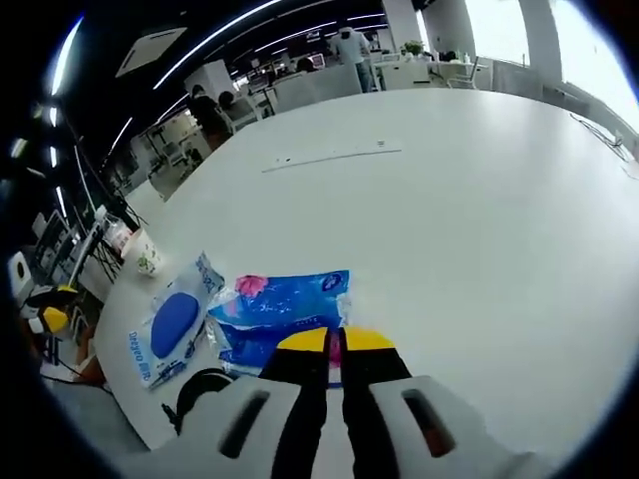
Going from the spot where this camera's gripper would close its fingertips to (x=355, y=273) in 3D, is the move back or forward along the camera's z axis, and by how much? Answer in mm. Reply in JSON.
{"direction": "forward", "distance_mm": 71}

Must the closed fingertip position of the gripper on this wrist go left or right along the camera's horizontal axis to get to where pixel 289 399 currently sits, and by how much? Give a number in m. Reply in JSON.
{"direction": "left", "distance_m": 0.025}

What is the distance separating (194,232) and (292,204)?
216 millimetres

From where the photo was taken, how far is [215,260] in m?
0.273

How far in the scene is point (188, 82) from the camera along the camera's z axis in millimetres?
3141

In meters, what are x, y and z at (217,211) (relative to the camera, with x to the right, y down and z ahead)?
(-0.222, -0.046, 0.374)

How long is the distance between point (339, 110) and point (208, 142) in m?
3.424

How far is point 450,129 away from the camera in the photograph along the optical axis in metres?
0.354

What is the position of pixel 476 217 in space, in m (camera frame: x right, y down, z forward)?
(0.169, -0.019, 0.198)

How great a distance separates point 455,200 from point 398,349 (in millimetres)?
186

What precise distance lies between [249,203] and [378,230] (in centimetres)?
23.7

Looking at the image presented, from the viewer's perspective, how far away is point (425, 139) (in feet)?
1.129

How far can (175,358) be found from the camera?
17.0 cm

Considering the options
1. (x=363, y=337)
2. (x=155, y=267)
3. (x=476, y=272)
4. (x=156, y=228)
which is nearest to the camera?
(x=363, y=337)

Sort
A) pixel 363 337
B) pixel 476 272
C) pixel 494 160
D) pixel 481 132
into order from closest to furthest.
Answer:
1. pixel 363 337
2. pixel 476 272
3. pixel 494 160
4. pixel 481 132

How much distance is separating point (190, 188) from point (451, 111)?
80.8cm

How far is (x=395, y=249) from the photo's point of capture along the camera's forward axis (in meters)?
0.204

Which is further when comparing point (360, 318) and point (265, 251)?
point (265, 251)

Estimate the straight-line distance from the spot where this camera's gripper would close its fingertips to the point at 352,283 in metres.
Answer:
0.066

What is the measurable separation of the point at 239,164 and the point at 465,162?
0.534 meters

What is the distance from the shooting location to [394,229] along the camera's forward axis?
8.76 inches

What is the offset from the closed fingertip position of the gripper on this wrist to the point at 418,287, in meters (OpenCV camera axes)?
(0.068, -0.008, 0.042)

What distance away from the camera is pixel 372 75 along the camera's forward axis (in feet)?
7.142

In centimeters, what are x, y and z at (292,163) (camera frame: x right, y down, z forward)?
(-7.6, -14.5, 41.1)

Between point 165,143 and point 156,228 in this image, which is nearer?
point 156,228

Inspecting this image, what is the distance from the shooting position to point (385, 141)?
37.2 centimetres
